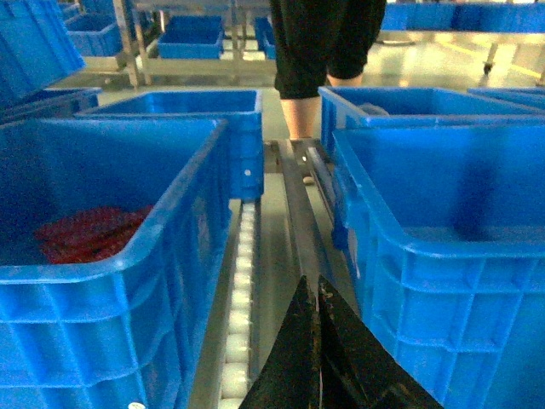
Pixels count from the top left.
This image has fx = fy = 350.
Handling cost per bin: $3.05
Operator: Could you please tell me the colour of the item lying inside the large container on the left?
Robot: The item in the left container is dark red.
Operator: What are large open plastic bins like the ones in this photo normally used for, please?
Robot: Storing and carrying items
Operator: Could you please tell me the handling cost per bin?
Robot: The handling cost is $3.05 per bin.
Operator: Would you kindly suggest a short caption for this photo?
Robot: Rows of blue bins beside a roller track
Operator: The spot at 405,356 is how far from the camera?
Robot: Its depth is about 22.7cm.
